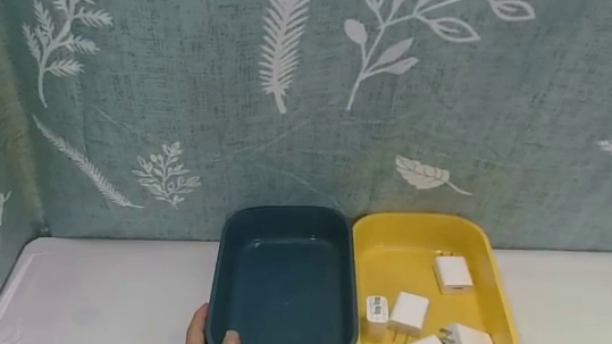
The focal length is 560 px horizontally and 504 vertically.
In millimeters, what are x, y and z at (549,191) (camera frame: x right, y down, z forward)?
(272, 24, 669)

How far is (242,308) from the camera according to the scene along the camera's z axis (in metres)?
0.676

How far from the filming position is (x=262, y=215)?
753mm

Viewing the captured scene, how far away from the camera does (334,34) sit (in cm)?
51.7

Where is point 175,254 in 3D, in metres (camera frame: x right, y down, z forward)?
(-0.183, 0.129, 0.772)

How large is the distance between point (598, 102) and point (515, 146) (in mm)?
90

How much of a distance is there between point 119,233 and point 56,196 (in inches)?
4.12

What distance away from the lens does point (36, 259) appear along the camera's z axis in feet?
2.368

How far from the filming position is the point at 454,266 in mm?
721

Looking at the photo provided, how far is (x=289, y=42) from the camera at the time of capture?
0.509 metres

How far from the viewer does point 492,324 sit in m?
0.668

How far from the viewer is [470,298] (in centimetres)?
69.7

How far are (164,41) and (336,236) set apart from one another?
374mm

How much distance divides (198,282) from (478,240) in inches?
14.41

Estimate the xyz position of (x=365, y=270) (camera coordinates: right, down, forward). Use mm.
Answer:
(75, 141, 733)

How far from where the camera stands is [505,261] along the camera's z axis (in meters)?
0.758
